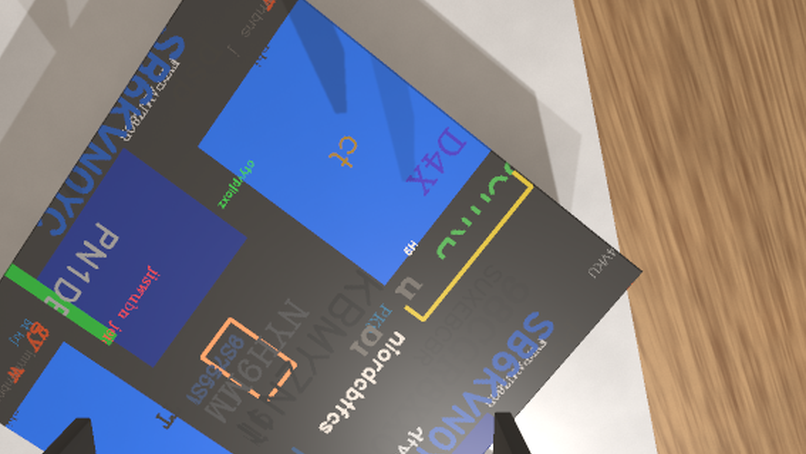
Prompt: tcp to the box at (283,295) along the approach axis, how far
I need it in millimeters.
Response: 89 mm in the pointing direction.

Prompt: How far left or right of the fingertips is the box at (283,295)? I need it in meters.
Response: Maybe 0.014 m to the left.

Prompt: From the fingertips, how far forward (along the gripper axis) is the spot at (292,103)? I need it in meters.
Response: 0.092 m along the approach axis.

